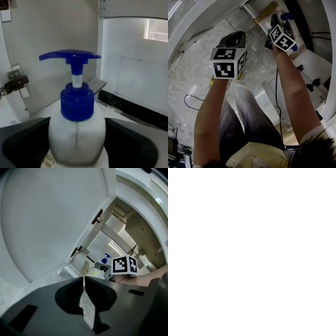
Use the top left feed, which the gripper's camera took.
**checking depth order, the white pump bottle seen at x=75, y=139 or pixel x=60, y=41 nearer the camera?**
The white pump bottle seen at x=75, y=139.

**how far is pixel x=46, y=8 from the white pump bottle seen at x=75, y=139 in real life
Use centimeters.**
About 27.2 cm.

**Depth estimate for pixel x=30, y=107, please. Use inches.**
About 9.5 in.

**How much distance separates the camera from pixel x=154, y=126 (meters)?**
About 0.426 m.

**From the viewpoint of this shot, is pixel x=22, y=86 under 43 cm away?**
Yep.

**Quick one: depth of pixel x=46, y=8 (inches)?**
About 6.8 in.

